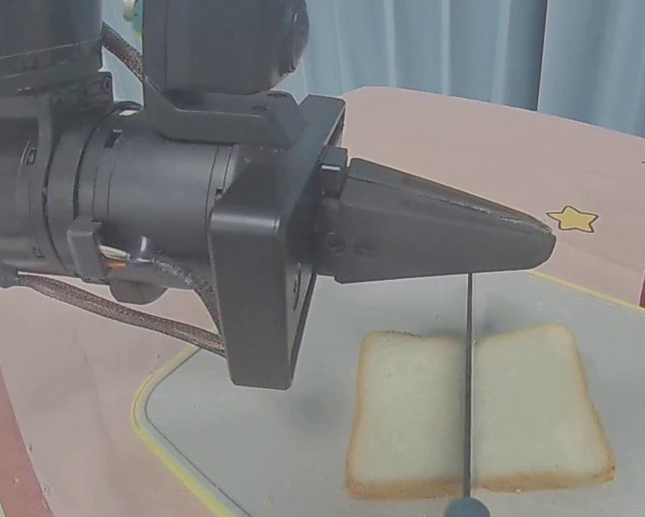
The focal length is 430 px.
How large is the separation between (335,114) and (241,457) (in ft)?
0.461

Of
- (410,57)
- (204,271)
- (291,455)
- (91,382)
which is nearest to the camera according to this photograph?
(204,271)

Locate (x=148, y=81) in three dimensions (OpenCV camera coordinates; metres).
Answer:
(-0.047, -0.046, 0.113)

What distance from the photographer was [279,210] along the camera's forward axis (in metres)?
0.091

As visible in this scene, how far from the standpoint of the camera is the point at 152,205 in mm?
119

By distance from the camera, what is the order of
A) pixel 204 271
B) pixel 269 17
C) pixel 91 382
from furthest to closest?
pixel 91 382 → pixel 204 271 → pixel 269 17

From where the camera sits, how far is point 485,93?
1010 mm

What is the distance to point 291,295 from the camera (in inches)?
4.13

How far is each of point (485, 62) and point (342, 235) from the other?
40.65 inches

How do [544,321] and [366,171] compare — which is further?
[544,321]

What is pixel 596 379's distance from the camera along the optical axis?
161mm

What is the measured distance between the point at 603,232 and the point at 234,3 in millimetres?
266

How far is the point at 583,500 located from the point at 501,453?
37 millimetres

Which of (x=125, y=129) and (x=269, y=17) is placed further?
(x=125, y=129)

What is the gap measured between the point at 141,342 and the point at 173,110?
0.596 ft

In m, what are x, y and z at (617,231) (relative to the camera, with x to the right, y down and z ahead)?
(0.201, -0.024, 0.255)

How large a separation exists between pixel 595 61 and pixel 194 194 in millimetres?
969

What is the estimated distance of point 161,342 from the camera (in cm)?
25.5

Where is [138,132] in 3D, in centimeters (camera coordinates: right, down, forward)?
(-5.3, -3.6, 12.4)

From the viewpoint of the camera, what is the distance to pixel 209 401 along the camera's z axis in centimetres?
20.8

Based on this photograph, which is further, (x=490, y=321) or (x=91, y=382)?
(x=91, y=382)

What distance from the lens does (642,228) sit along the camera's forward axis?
0.252 metres

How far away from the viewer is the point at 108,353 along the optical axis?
0.259 metres
